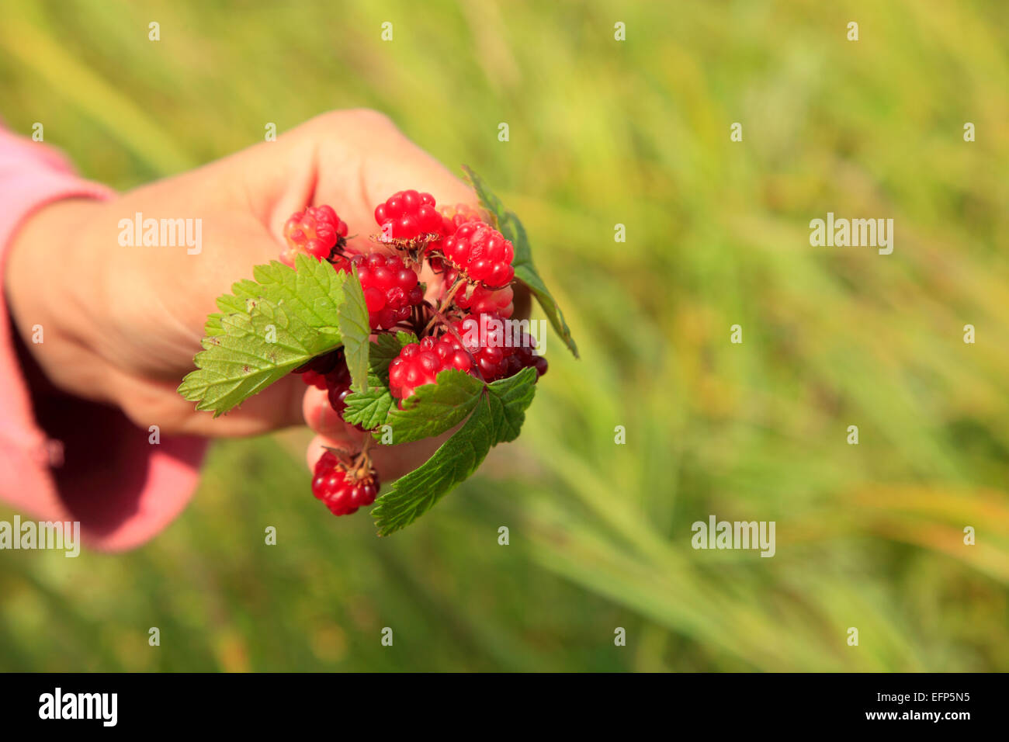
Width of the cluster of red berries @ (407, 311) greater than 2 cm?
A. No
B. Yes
B
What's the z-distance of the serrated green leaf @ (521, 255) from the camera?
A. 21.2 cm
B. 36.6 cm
A
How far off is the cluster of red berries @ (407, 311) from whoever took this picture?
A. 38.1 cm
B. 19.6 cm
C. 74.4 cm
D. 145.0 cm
B
